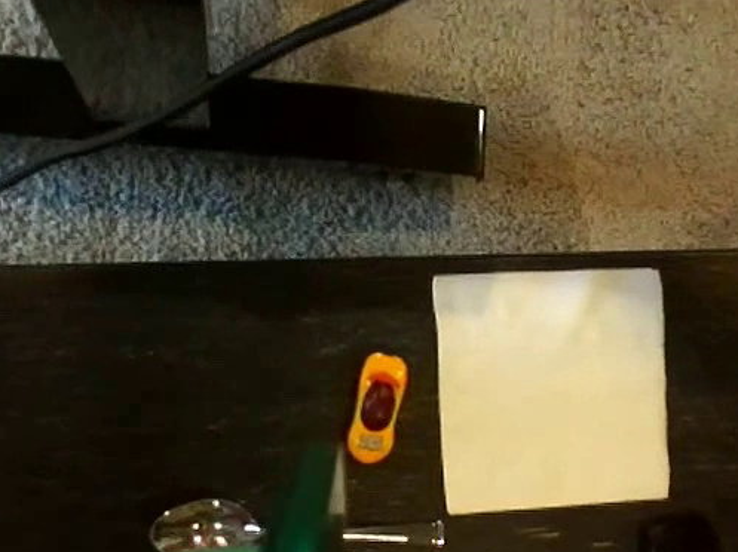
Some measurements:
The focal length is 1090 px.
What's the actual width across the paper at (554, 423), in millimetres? The paper at (554, 423): about 163 mm.
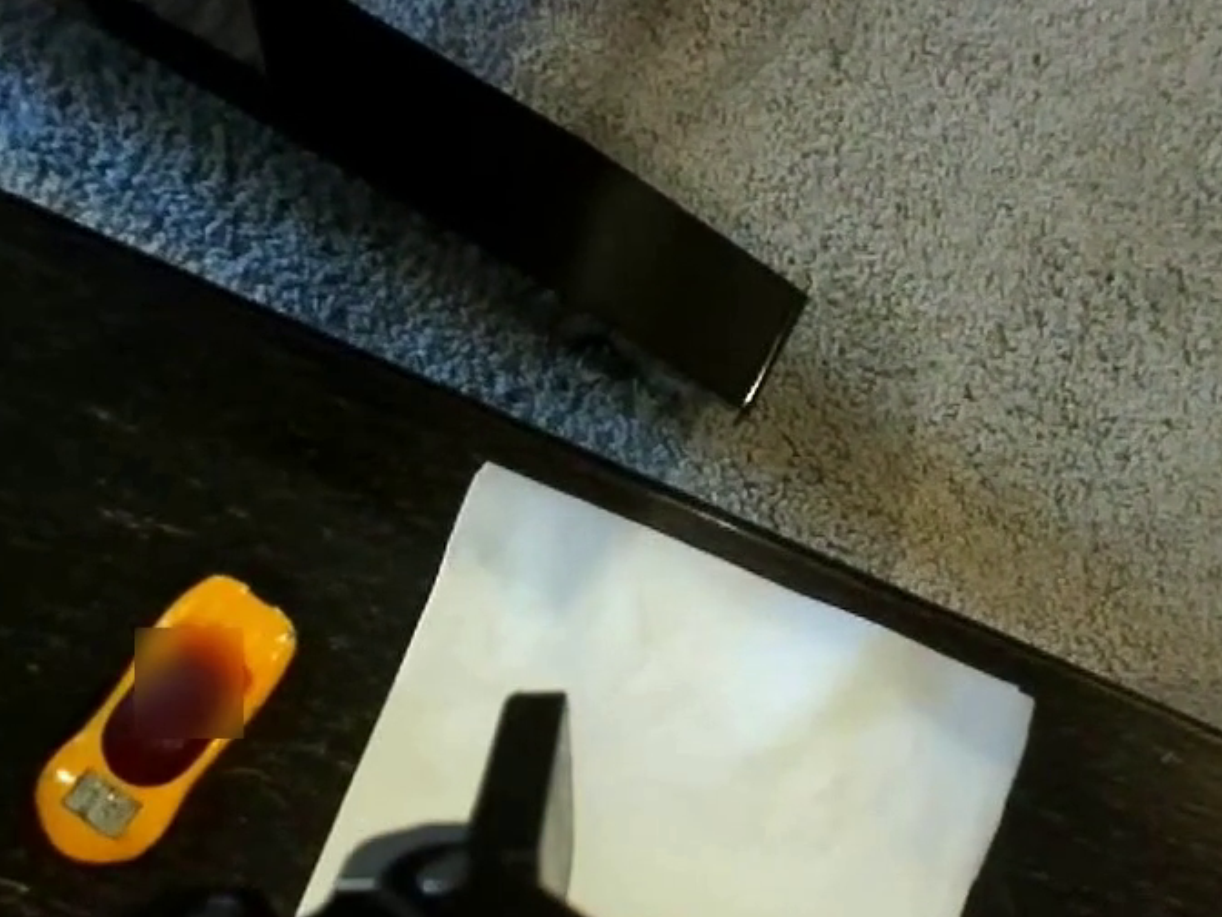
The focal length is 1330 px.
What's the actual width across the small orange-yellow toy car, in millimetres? The small orange-yellow toy car: about 28 mm.
